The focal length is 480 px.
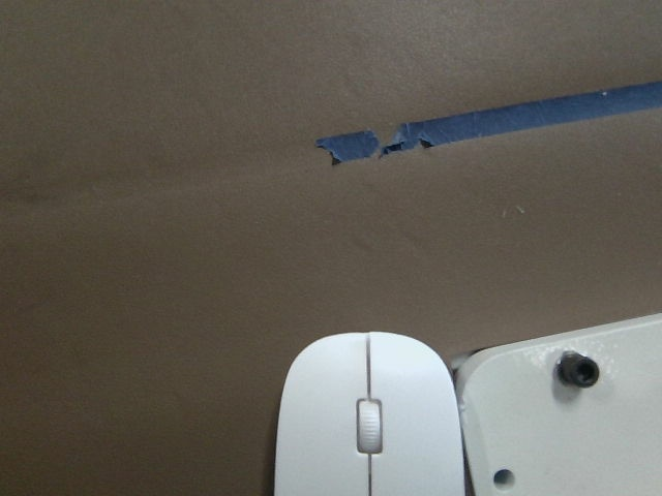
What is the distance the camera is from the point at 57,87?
6.87 inches

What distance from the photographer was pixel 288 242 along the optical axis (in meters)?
0.17

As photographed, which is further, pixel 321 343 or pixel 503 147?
pixel 503 147

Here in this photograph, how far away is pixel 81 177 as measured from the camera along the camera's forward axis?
17.2 centimetres

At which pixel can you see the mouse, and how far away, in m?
(370,424), 0.145 m

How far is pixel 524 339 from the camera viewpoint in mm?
172

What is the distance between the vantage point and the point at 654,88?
182 mm

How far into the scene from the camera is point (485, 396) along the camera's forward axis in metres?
0.16

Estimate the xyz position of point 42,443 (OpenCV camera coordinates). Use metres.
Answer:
(-0.099, 0.066, 0.164)

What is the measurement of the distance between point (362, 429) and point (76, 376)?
0.330 feet

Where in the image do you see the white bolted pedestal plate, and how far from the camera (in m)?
(563, 407), 0.157 m

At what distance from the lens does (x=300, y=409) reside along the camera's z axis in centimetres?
14.7

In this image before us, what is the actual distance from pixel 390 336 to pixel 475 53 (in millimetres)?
111

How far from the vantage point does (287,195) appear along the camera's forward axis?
0.571 feet

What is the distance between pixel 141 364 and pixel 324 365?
6.6 cm

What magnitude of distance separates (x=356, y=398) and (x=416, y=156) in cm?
8.8

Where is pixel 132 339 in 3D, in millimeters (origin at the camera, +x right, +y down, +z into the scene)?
(-69, 31, 168)

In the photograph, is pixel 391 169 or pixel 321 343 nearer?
pixel 321 343
